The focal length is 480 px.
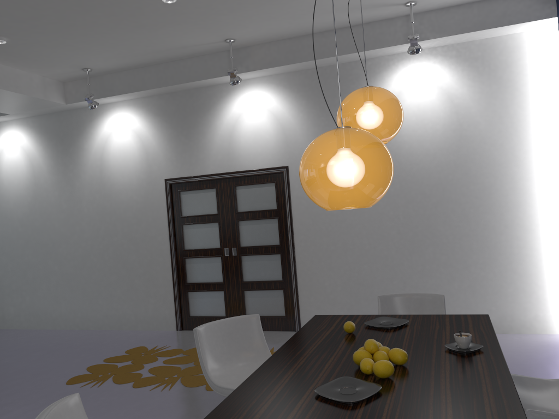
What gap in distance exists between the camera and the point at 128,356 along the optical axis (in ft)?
18.0

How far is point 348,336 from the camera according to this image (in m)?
2.77

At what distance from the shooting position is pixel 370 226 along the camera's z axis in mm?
5674

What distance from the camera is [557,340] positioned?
487cm

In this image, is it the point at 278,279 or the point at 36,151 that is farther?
the point at 36,151

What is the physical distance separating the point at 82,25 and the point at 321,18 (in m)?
2.41

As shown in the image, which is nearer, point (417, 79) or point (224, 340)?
point (224, 340)

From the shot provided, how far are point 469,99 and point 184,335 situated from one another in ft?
14.7

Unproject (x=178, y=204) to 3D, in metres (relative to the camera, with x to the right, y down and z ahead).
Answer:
(-1.36, -0.07, 6.51)

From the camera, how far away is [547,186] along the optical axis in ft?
16.6

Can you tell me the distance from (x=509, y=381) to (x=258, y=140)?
458 centimetres

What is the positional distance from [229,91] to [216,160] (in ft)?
2.95

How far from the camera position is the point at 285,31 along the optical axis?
17.6 feet

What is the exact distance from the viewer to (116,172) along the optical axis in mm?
6794

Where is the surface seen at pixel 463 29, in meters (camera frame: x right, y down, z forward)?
(1.90, -1.87, 5.01)

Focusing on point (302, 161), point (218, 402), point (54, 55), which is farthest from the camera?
point (54, 55)

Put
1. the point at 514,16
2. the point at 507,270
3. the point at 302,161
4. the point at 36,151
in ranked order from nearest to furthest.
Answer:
the point at 302,161 < the point at 514,16 < the point at 507,270 < the point at 36,151

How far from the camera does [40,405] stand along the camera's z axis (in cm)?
421

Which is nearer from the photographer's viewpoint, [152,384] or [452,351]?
[452,351]

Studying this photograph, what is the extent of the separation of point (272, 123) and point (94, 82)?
252cm

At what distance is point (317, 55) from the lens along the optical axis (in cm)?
551

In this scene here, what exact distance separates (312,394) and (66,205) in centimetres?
611

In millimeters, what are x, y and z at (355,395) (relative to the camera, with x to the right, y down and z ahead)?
(296, 729, 1892)
